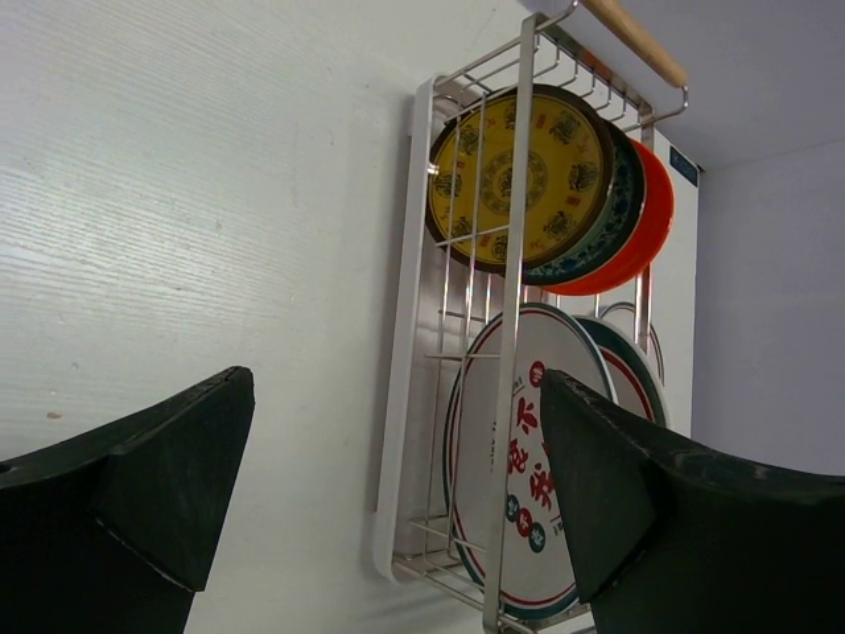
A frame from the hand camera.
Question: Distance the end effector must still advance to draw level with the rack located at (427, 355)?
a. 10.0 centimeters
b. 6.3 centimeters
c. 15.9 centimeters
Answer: c

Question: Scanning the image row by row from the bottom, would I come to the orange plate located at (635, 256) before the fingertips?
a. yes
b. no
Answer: b

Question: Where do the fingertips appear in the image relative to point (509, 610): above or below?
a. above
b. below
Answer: a

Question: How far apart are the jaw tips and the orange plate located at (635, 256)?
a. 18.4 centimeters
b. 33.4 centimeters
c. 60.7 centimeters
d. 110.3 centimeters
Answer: b

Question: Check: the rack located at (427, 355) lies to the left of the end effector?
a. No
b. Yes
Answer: a

